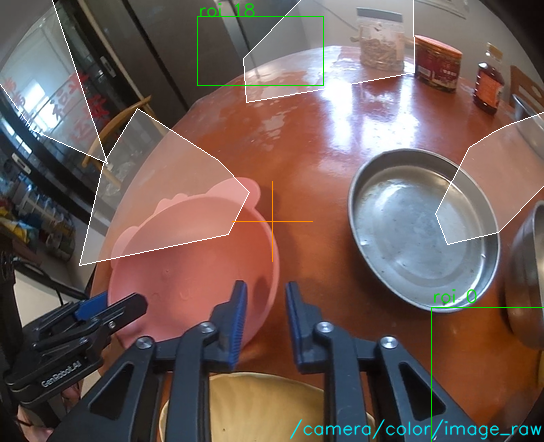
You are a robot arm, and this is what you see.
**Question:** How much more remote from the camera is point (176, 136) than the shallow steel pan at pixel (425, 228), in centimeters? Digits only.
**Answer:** 15.8

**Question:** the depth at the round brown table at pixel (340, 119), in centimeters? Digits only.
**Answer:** 21.3

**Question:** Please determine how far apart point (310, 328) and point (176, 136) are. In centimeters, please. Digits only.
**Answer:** 33.0

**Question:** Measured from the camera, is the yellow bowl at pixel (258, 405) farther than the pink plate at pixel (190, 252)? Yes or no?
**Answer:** No

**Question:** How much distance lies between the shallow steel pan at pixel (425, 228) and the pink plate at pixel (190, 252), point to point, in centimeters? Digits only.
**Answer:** 19.5

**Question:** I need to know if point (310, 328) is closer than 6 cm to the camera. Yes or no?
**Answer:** No

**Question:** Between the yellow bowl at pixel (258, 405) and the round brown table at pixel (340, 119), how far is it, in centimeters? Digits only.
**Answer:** 28.5

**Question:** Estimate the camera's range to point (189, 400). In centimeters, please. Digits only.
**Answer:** 4.1

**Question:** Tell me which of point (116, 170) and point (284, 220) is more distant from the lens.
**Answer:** point (116, 170)

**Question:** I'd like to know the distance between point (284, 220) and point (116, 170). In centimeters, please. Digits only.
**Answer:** 141.5

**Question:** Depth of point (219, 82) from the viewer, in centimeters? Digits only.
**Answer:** 71.0

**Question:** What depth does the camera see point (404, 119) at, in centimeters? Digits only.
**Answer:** 19.3

